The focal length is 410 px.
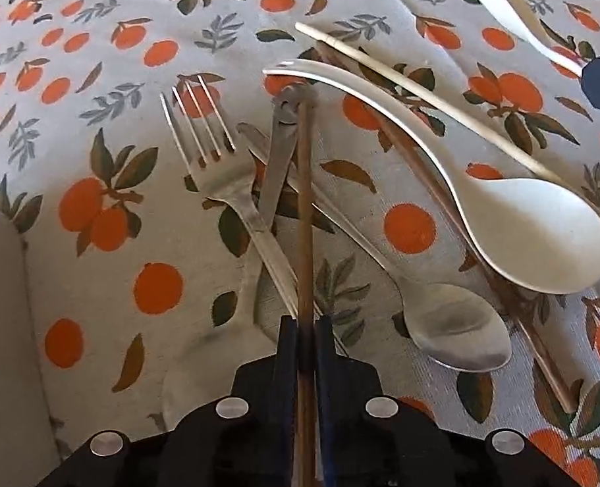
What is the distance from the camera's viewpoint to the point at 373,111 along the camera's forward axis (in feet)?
0.583

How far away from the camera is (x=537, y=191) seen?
0.480 feet

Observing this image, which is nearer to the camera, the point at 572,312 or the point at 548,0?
the point at 572,312

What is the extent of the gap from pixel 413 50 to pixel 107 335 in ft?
0.662

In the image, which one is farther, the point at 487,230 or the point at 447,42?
the point at 447,42

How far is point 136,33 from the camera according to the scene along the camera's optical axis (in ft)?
0.699

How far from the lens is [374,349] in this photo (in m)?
0.139

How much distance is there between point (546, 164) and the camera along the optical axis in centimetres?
16.4

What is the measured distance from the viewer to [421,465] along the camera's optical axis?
62 millimetres

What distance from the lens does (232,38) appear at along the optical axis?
20.3 cm

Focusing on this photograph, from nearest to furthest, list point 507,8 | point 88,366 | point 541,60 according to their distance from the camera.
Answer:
point 507,8 → point 88,366 → point 541,60

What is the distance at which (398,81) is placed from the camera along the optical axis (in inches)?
7.15

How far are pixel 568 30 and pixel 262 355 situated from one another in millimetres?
277

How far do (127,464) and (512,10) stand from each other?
0.179 metres

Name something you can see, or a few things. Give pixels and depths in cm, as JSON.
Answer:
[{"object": "steel spoon", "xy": [458, 332], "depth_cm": 13.3}, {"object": "white ladle spoon", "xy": [538, 235], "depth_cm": 13.7}, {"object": "brown chopstick", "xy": [305, 201], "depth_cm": 16.2}, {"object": "steel fork", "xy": [208, 168], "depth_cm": 17.0}, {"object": "pale chopstick", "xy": [438, 102], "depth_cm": 17.4}]

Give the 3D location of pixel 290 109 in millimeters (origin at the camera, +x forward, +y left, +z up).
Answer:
(180, 5, 62)

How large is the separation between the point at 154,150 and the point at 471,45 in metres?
0.180

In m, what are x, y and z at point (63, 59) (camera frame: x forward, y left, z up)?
(0.211, 0.155, 0.118)
